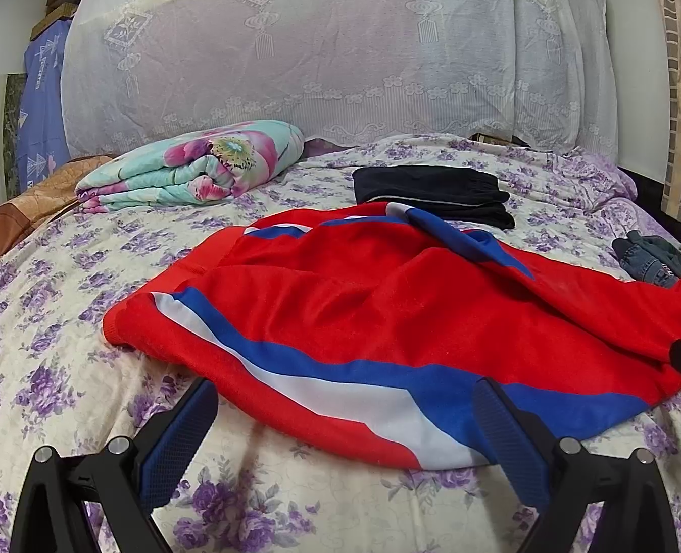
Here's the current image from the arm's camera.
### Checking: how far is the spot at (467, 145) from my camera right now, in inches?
26.9 inches

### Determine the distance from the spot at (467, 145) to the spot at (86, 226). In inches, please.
32.9 inches

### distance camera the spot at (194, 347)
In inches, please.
5.1 inches

